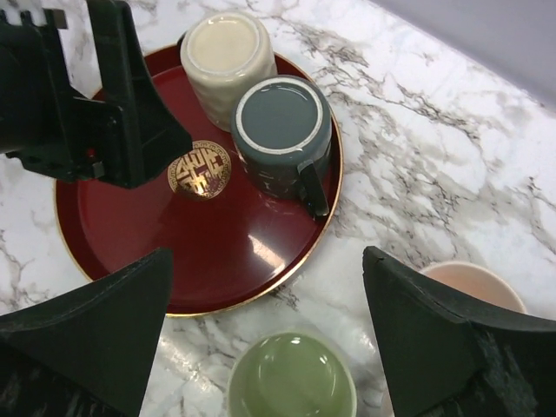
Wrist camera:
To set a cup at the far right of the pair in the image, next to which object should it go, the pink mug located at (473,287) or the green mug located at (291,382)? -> the pink mug
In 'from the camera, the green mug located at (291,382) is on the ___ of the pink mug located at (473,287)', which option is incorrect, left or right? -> right
